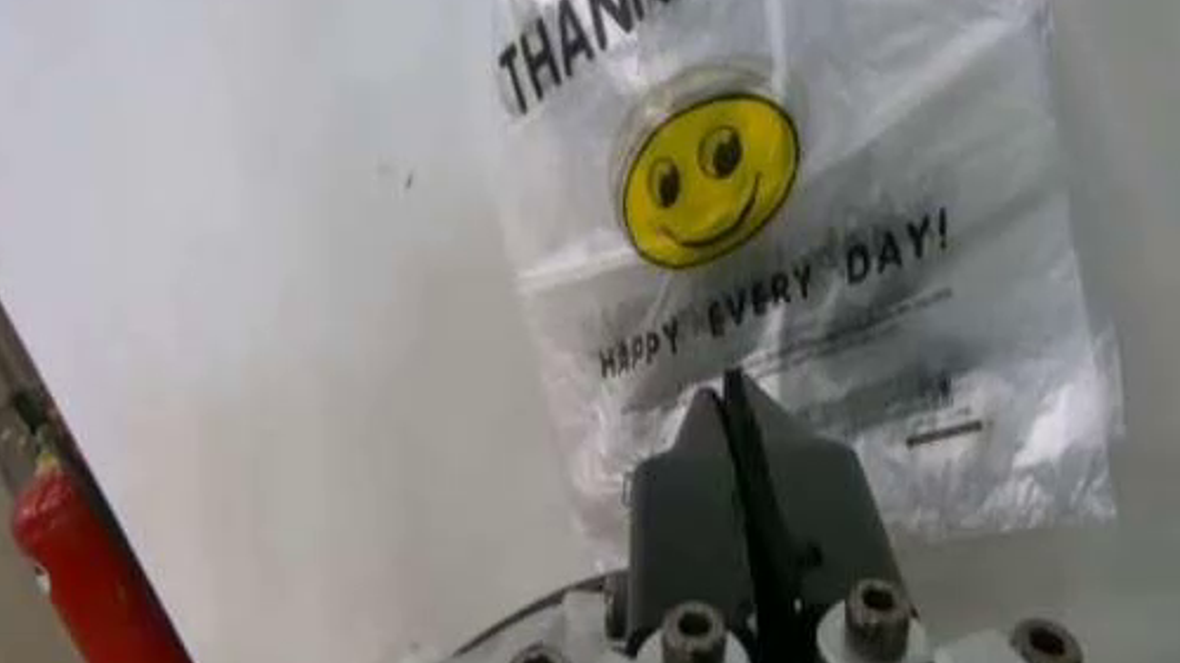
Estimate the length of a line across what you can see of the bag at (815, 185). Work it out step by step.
Actual size ≈ 31.4 cm
Edges: (503, 211), (1058, 165)
Size in pixels = √((1058 − 503)² + (211 − 165)²) = 557 px
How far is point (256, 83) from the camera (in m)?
0.564
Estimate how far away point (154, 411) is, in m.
0.735
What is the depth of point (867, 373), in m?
0.397
